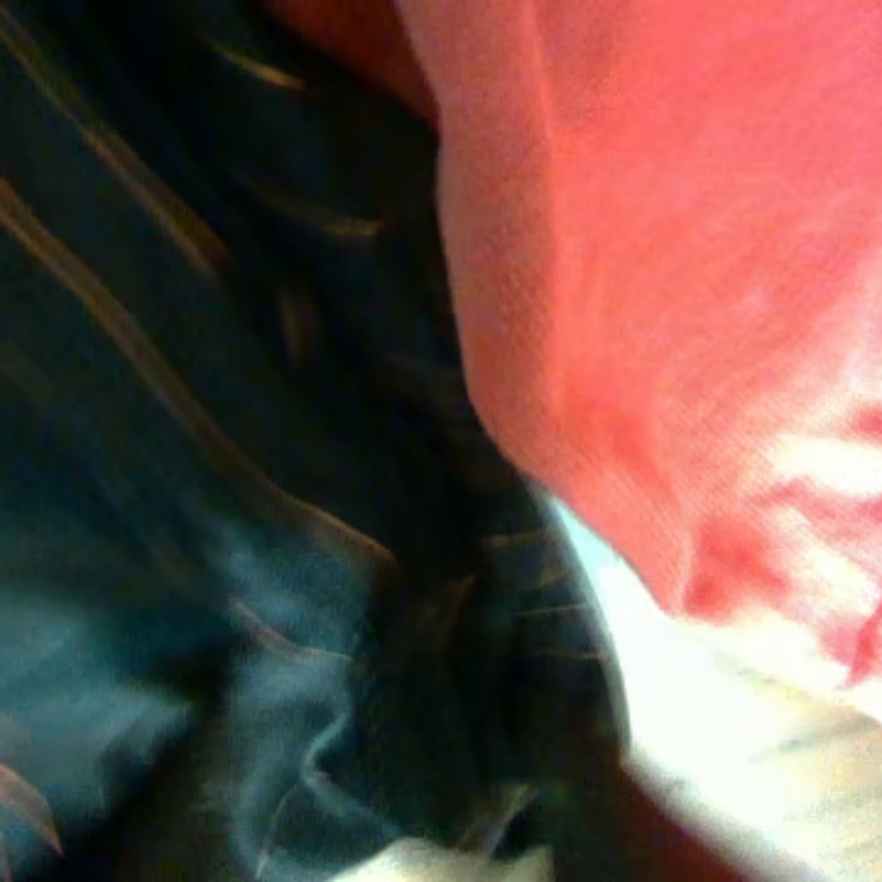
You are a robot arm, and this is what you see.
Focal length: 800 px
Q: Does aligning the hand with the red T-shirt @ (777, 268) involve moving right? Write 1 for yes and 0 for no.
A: 1
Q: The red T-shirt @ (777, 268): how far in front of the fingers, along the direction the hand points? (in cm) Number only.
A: 0.7
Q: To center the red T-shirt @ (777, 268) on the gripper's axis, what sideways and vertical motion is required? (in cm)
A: right by 4.0; up by 5.4
